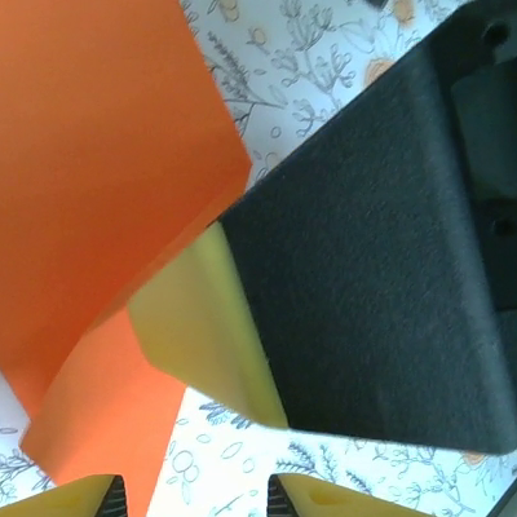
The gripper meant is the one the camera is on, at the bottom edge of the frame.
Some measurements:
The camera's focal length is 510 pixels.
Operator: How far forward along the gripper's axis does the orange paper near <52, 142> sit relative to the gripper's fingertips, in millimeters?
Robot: 104mm
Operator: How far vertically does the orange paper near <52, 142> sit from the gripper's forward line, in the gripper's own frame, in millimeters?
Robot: up: 49mm
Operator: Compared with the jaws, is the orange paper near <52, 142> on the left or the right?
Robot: left
